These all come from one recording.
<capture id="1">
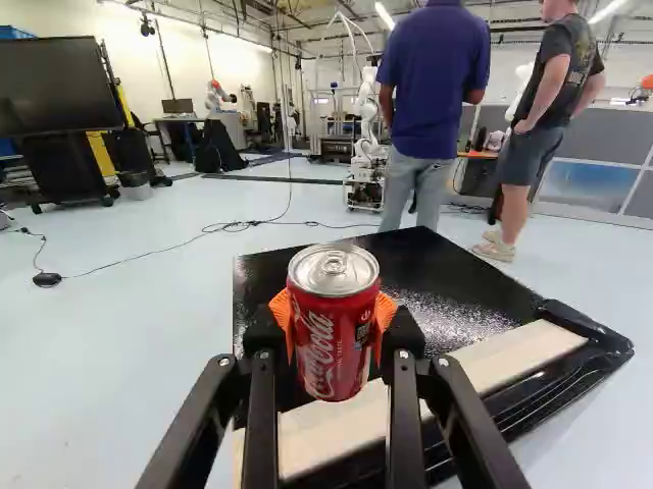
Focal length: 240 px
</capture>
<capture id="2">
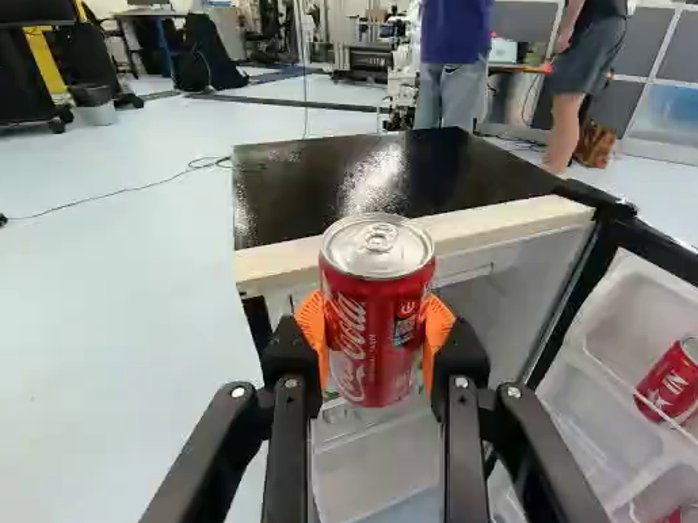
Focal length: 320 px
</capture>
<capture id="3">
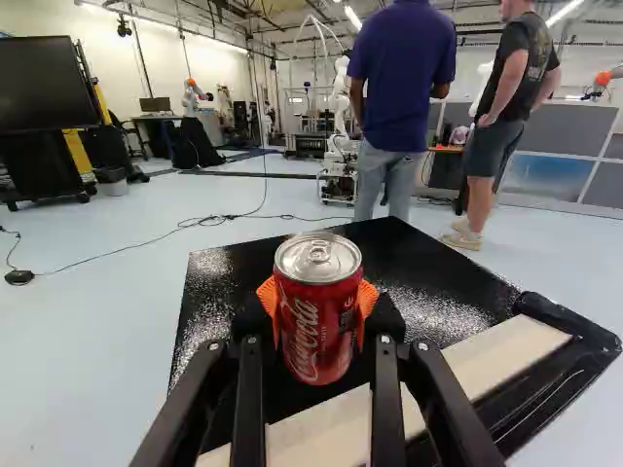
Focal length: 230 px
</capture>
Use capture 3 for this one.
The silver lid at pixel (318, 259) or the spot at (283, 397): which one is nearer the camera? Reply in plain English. The silver lid at pixel (318, 259) is nearer the lens.
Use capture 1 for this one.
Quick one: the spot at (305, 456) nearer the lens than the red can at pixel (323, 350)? nope
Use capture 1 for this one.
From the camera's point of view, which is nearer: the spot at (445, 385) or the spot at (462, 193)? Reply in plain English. The spot at (445, 385) is nearer.
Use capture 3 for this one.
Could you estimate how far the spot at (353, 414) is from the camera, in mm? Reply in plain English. The spot at (353, 414) sits about 201mm away.
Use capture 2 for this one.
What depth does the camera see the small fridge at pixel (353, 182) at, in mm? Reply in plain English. It's 471mm away.
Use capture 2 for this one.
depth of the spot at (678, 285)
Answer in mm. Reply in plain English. 321mm or so.
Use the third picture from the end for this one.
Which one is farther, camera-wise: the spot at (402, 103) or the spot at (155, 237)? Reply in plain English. The spot at (155, 237), I'd say.
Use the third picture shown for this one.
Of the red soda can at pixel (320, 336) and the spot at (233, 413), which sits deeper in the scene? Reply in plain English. The more distant is the spot at (233, 413).
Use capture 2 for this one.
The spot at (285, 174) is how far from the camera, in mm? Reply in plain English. Close to 504mm.
